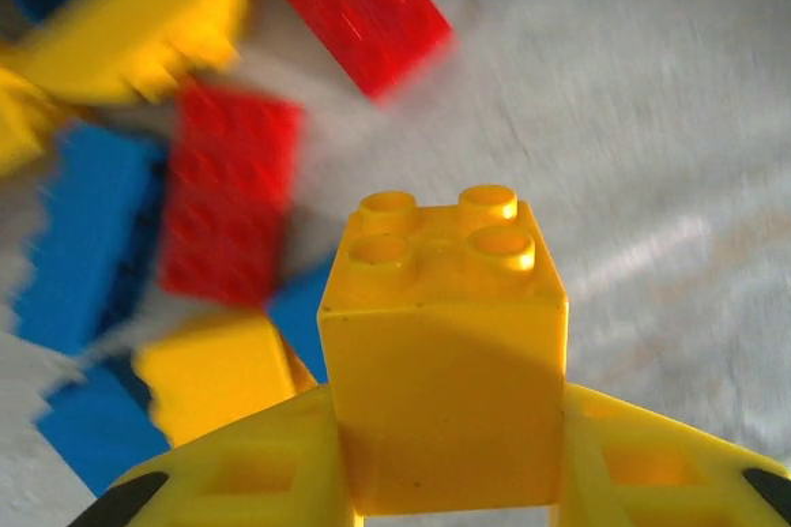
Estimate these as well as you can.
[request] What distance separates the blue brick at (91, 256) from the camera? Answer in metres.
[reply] roughly 0.145 metres
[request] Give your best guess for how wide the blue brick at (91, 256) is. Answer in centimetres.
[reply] roughly 3.0 centimetres
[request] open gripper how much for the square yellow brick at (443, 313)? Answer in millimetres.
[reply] roughly 33 millimetres
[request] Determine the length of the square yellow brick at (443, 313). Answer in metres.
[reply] roughly 0.048 metres
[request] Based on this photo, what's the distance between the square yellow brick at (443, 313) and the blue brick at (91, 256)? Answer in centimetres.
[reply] roughly 12.1 centimetres
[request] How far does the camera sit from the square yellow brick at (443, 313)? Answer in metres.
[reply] roughly 0.070 metres
